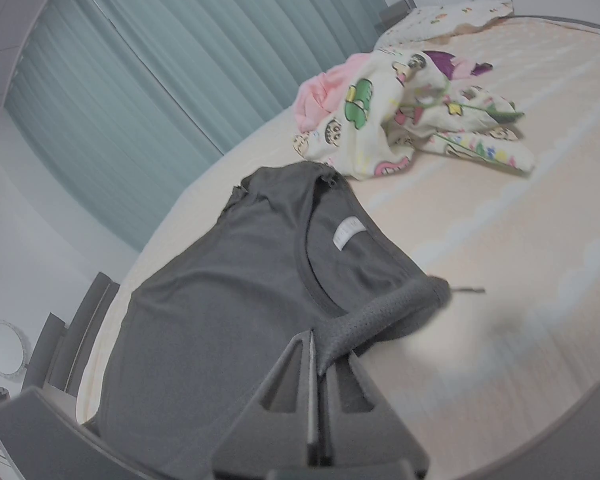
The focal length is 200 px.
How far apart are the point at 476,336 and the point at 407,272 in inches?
2.28

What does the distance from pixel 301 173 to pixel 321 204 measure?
0.075 meters

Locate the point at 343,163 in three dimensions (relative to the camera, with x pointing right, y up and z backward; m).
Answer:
(0.048, 0.083, -0.211)

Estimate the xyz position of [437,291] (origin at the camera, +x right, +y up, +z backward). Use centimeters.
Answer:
(7.3, -2.8, -9.5)

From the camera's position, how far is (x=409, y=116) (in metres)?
0.167

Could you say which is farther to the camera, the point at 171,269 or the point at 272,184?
the point at 171,269

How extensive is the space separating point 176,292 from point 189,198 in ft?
2.404

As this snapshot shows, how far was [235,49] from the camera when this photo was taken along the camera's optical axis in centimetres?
103.9

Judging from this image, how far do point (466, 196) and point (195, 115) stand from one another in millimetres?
1749

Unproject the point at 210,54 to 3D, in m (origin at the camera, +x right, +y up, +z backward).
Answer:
(-0.642, 1.268, -1.033)

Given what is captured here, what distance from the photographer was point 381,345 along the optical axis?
0.107 m

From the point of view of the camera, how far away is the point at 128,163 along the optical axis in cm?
145.1

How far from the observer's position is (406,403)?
0.080 m

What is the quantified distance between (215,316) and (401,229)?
209 millimetres

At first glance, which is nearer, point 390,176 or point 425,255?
point 425,255

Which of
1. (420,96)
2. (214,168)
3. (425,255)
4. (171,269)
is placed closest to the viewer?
(425,255)

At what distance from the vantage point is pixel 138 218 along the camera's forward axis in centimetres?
183.4

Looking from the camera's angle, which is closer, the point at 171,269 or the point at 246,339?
the point at 246,339

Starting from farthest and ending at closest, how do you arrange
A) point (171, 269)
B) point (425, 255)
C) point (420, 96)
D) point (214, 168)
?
1. point (214, 168)
2. point (171, 269)
3. point (420, 96)
4. point (425, 255)

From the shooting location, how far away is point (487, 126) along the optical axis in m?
0.121

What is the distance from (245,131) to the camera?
1442 mm

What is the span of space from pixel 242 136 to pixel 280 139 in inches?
43.52

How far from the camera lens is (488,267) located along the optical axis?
93mm
